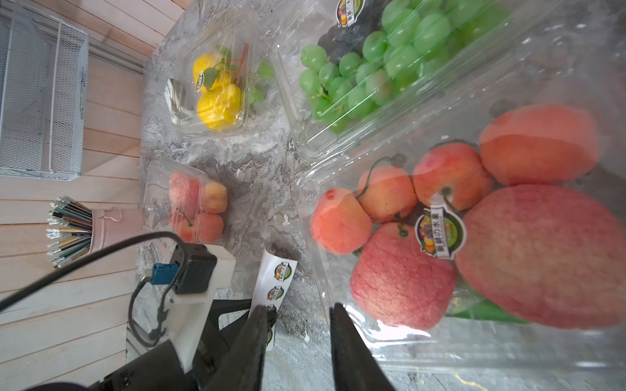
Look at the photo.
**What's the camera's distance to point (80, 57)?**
53.0 cm

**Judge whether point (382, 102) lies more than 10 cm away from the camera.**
Yes

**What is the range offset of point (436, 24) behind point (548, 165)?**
2.2 cm

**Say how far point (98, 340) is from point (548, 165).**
90.2 cm

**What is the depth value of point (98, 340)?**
58.7 cm

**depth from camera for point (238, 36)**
36.2 cm

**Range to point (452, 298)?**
12.8 cm

